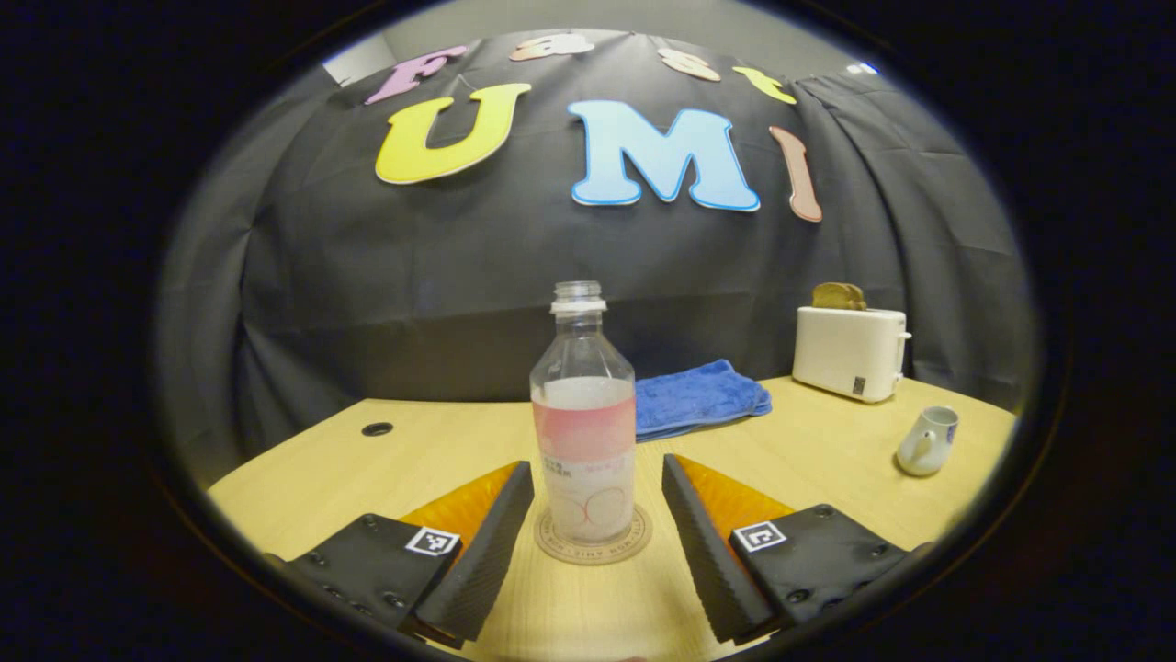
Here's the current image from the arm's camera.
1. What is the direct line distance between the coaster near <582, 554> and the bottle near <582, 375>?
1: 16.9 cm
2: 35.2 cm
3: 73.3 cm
1
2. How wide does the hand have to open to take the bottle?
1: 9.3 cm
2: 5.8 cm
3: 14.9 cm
2
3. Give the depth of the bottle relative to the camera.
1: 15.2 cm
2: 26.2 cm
1
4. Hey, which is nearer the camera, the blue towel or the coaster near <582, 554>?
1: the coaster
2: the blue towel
1
